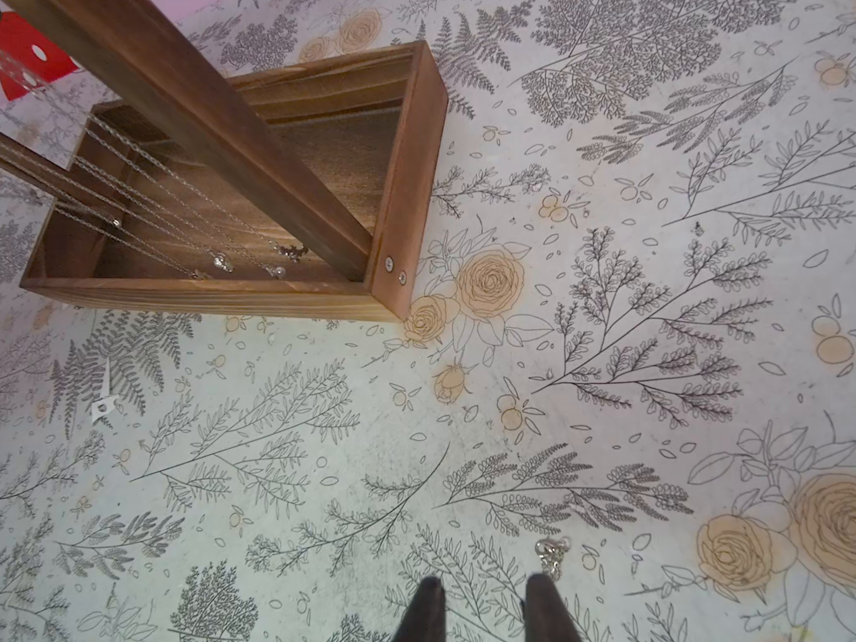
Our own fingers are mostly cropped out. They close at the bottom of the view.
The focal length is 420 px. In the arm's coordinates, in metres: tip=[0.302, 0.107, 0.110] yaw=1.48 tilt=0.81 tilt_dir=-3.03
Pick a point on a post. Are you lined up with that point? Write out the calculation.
Post: pixel (113, 31)
Where the gripper would land, going straight down: (529, 556)
Gap right in the picture ≈ -0.097 m
Gap up in the picture ≈ 0.137 m
Picture right, in the arm's axes = (cos(yaw), sin(yaw)) = (cos(1.48), sin(1.48)) = (0.091, 0.996)
Picture up, in the arm's axes = (-sin(yaw), cos(yaw)) = (-0.996, 0.091)
Move = gap right · picture right + gap up · picture up = -0.097 · (0.091, 0.996) + 0.137 · (-0.996, 0.091) = (-0.145, -0.084) m
New position = tip + move = (0.302, 0.107) + (-0.145, -0.084) = (0.157, 0.023) m
Length of the move = √((-0.145)² + (-0.084)²) = 0.168 m
Lined up (within 0.02 m)? 0.168 ≥ 0.02, so no
